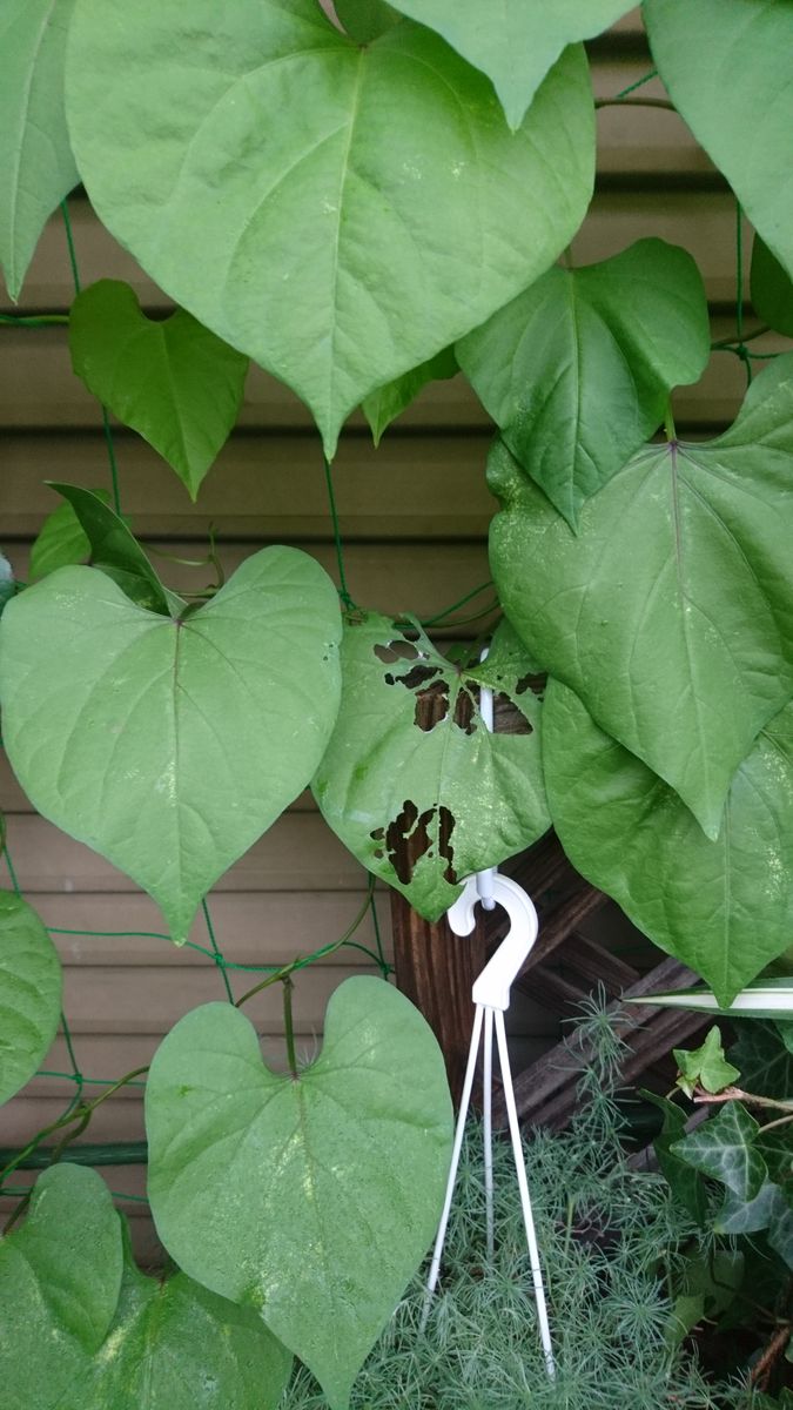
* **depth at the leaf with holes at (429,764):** 59.0cm.
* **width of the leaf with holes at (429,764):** 9.7cm.
